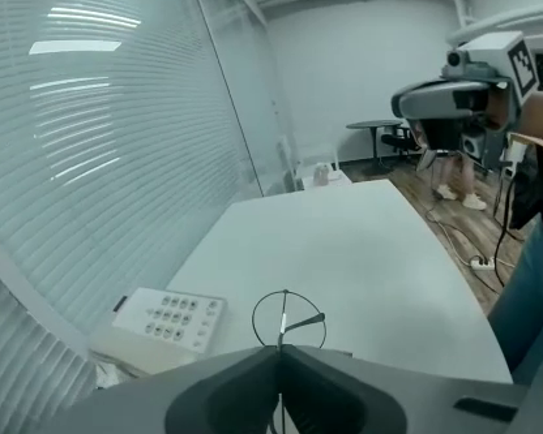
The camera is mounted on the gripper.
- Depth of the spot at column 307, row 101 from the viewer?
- The camera is separated from the spot at column 307, row 101 by 293 cm.
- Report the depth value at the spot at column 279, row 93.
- In camera coordinates, the spot at column 279, row 93 has a depth of 248 cm.
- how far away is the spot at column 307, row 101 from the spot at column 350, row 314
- The 3D distance between the spot at column 350, row 314 and the spot at column 307, row 101 comes to 336 cm.
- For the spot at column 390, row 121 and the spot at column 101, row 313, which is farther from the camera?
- Comparing the spot at column 390, row 121 with the spot at column 101, row 313, the object at greater depth is the spot at column 390, row 121.
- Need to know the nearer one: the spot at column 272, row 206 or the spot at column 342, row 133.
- Of the spot at column 272, row 206 and the spot at column 342, row 133, the shallower in depth is the spot at column 272, row 206.
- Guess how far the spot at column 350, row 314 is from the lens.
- In camera coordinates, the spot at column 350, row 314 has a depth of 25 cm.
